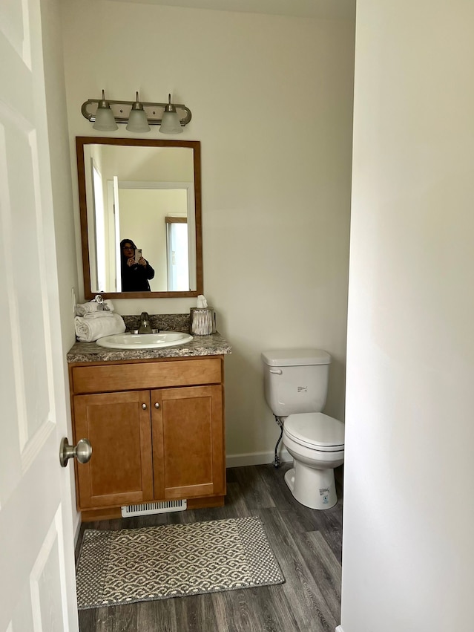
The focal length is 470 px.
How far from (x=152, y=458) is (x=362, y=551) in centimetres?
126

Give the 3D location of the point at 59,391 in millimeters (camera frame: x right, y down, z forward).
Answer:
(-382, 161, 1022)

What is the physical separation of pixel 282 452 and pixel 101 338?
1423 millimetres

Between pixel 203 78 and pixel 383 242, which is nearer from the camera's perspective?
pixel 383 242

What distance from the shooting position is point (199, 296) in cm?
283

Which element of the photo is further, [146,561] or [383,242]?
[146,561]

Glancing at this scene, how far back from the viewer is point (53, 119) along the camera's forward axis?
2.15 m

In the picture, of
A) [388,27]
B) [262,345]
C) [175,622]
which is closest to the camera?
[388,27]

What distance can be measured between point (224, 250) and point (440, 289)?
76.6 inches

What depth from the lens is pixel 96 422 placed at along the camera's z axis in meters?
2.36

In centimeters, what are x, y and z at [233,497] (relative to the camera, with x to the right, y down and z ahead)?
(-2, 103, 270)

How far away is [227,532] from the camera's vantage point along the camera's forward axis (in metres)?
2.35

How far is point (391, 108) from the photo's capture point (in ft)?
4.12

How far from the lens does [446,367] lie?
105 centimetres

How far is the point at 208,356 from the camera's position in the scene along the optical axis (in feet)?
7.99

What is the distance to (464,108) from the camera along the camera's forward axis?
971 mm

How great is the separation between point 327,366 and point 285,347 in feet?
1.01

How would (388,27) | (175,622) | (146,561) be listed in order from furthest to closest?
(146,561) → (175,622) → (388,27)

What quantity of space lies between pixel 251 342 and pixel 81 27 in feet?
6.62

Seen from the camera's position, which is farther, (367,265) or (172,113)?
(172,113)

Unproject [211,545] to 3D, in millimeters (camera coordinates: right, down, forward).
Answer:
(-119, 1083, 2240)

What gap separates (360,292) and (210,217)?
62.5 inches

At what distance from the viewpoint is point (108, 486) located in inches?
94.7
